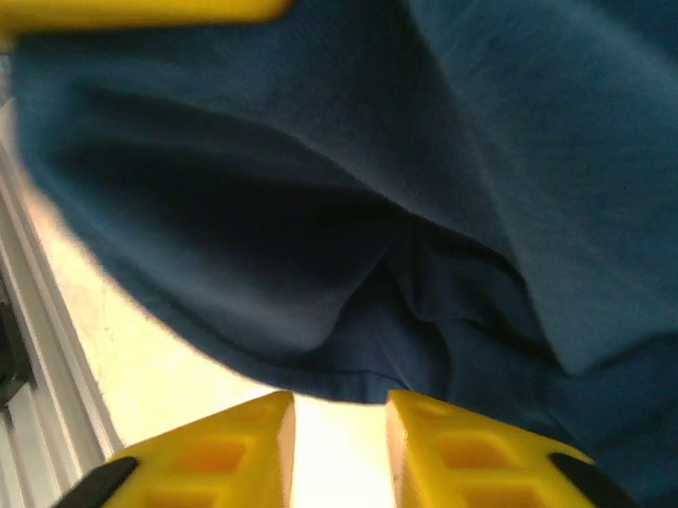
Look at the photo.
[INFO] more distant: point column 353, row 434 or point column 434, row 446: Point column 353, row 434
[INFO] lens-to-point column 18, row 461 distance: 10.9 in
[INFO] straight-line distance point column 174, row 354 to point column 18, row 461: 5.6 in
[INFO] camera-to-point column 507, row 430 distance: 2.8 in
[INFO] nearer item, point column 43, row 220 vs point column 174, row 354: Point column 174, row 354
[INFO] lens-to-point column 325, row 424 distance: 7.7 in
